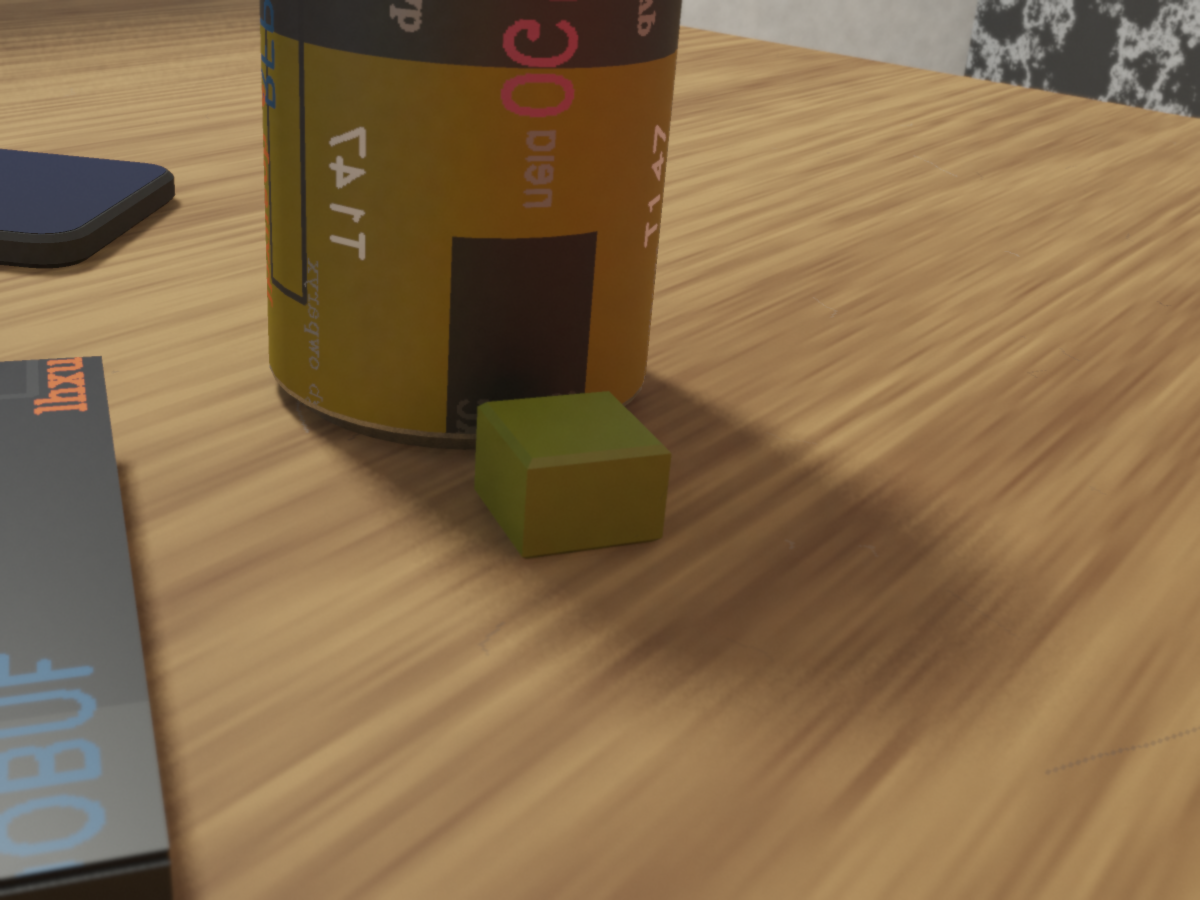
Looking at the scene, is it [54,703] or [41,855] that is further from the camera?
[54,703]

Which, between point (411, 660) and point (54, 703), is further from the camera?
point (411, 660)

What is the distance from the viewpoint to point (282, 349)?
25.3 cm

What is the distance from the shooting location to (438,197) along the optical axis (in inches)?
8.82

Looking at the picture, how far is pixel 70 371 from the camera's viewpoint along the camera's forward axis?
22.8 centimetres

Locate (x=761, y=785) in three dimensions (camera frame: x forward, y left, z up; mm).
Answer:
(169, -20, -41)

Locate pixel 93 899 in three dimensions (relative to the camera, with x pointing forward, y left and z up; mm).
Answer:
(128, 47, -41)

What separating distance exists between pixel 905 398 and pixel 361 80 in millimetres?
130

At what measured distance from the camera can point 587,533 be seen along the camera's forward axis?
0.21 meters

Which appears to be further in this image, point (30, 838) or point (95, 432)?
point (95, 432)

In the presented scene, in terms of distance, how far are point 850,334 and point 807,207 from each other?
11.2 centimetres

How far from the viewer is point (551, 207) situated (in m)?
0.23

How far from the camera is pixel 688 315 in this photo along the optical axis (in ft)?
1.06

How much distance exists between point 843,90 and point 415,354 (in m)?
0.42

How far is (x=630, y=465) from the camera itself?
213 millimetres

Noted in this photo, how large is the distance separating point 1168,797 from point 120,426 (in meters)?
0.18

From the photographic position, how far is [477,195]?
22.4 centimetres
